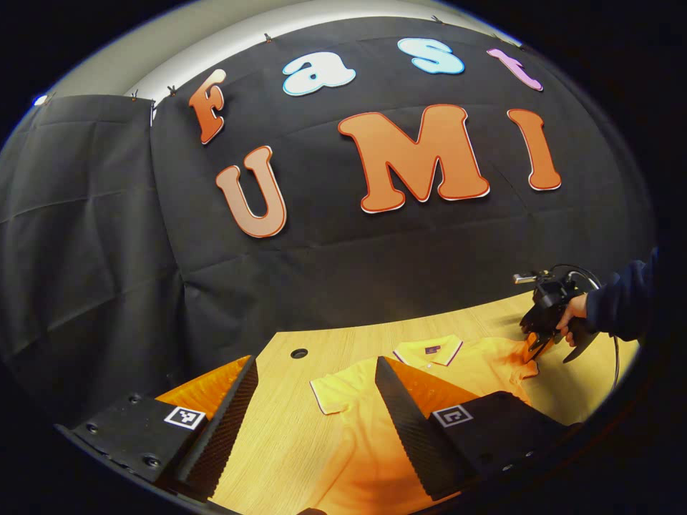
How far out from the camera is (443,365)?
444 mm

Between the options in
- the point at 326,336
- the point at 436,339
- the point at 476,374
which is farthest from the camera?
the point at 326,336

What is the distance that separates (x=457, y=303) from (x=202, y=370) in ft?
3.425

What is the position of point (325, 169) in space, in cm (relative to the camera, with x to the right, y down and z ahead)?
(-4.6, -29.9, 63.6)

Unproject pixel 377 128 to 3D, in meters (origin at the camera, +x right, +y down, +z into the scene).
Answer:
(0.110, -0.418, 0.556)

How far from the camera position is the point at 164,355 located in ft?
1.952

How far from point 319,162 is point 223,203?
0.403 m

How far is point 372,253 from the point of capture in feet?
2.283

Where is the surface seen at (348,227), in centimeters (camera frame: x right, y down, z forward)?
(1.5, -10.1, 68.3)

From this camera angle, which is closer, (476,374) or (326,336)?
(476,374)

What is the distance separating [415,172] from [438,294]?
43.2 cm

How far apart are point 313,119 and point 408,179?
360 millimetres

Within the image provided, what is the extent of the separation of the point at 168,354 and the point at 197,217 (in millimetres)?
638

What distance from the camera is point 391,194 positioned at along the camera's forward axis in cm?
61.7

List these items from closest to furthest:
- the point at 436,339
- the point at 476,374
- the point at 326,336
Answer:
the point at 476,374, the point at 436,339, the point at 326,336

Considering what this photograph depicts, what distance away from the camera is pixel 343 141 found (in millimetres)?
596

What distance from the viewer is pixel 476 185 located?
0.555m

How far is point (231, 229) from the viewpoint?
764 mm

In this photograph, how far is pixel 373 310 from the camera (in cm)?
75.4

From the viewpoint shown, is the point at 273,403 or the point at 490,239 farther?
the point at 490,239

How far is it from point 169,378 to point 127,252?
57.8cm

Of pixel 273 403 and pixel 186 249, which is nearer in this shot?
pixel 273 403

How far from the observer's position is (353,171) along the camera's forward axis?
0.623 metres
